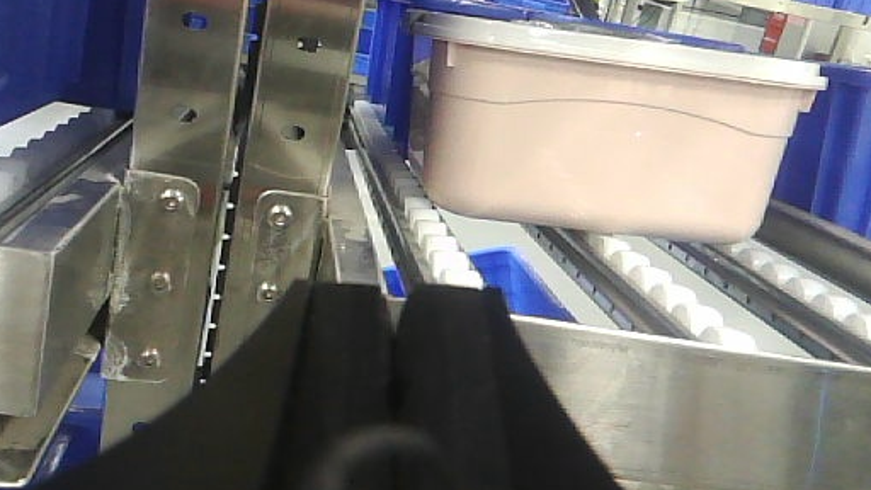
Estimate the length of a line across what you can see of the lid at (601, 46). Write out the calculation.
Physical span ≈ 30.0 cm
Opposite edges: (416, 22), (819, 75)
Apparent span = sqrt((819 - 416)^2 + (75 - 22)^2) = 406 px
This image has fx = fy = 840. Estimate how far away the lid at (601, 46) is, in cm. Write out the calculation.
Depth = focal length * physical span / apparent span = 840 * 30.0 / 406 = 62.1 cm
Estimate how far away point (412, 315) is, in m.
0.103
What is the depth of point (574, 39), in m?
0.597
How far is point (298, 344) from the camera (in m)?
0.096
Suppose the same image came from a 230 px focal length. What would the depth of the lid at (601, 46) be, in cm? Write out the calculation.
Depth = focal length * physical span / apparent span = 230 * 30.0 / 406 = 17.0 cm
